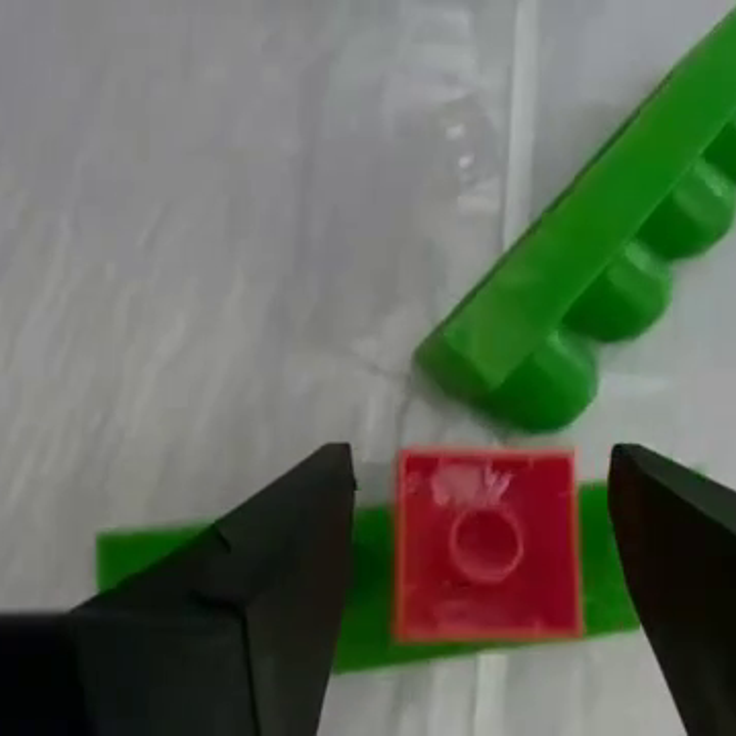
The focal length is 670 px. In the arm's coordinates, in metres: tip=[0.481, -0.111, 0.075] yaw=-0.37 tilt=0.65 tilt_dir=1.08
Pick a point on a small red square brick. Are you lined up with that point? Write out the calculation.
Small red square brick: pixel (487, 542)
Spot straight below the gripper: (467, 482)
Error right in the image ≈ 0.003 m
Error up in the image ≈ -0.010 m
Image right, in the arm's axes = (cos(yaw), sin(yaw)) = (cos(-0.37), sin(-0.37)) = (0.932, -0.362)
Image up, in the arm's axes = (-sin(yaw), cos(yaw)) = (0.362, 0.932)
Move = error right × image right + error up × image up = 0.003 × (0.932, -0.362) + (-0.010) × (0.362, 0.932) = (-0.001, -0.010) m
Goal = tip + move = (0.481, -0.111) + (-0.001, -0.010) = (0.480, -0.121) m
Distance to move = √((-0.001)² + (-0.010)²) = 0.010 m
Lined up (within 0.02 m)? 0.010 < 0.02, so yes
